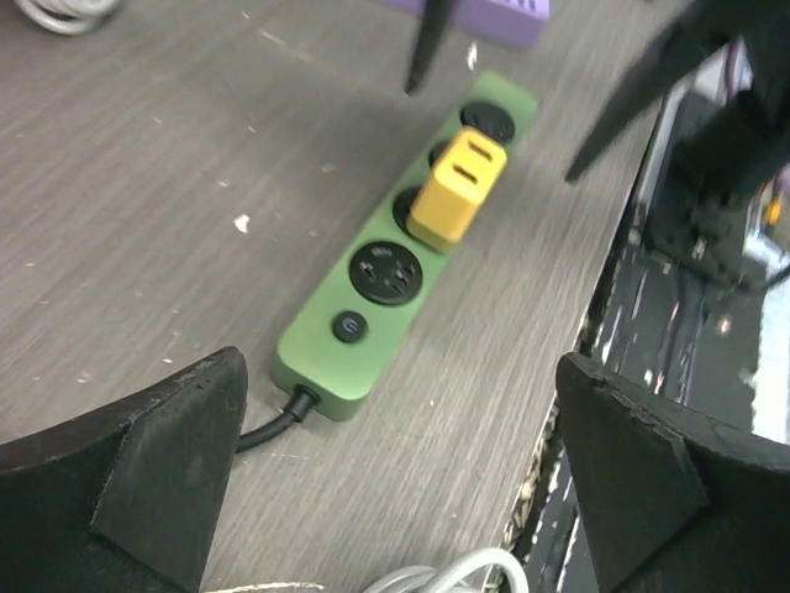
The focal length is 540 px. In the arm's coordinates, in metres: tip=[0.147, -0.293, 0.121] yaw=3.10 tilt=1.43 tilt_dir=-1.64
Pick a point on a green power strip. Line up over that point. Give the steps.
Green power strip: at (346, 332)
Where the gripper would land: (347, 462)
Gap right in the picture ~ -0.008 m
Gap up in the picture ~ 0.048 m
Picture right, in the arm's axes = (cos(yaw), sin(yaw)) = (cos(3.10), sin(3.10)) = (-0.999, 0.042)
Picture up, in the arm's axes = (-sin(yaw), cos(yaw)) = (-0.042, -0.999)
Move = gap right * picture right + gap up * picture up = -0.008 * (-0.999, 0.042) + 0.048 * (-0.042, -0.999) = (0.006, -0.048) m
New position = tip + move = (0.147, -0.293) + (0.006, -0.048) = (0.153, -0.341) m
Distance to move = sqrt(0.006**2 + (-0.048)**2) = 0.048 m
Lined up already (within 0.02 m)? 0.048 >= 0.02, so no
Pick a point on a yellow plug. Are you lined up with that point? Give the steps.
Yellow plug: at (465, 172)
Where the gripper would land: (347, 462)
Gap right in the picture ~ 0.035 m
Gap up in the picture ~ 0.112 m
Picture right, in the arm's axes = (cos(yaw), sin(yaw)) = (cos(3.10), sin(3.10)) = (-0.999, 0.042)
Picture up, in the arm's axes = (-sin(yaw), cos(yaw)) = (-0.042, -0.999)
Move = gap right * picture right + gap up * picture up = 0.035 * (-0.999, 0.042) + 0.112 * (-0.042, -0.999) = (-0.040, -0.110) m
New position = tip + move = (0.147, -0.293) + (-0.040, -0.110) = (0.107, -0.403) m
Distance to move = sqrt((-0.040)**2 + (-0.110)**2) = 0.117 m
Lined up (within 0.02 m)? 0.117 >= 0.02, so no
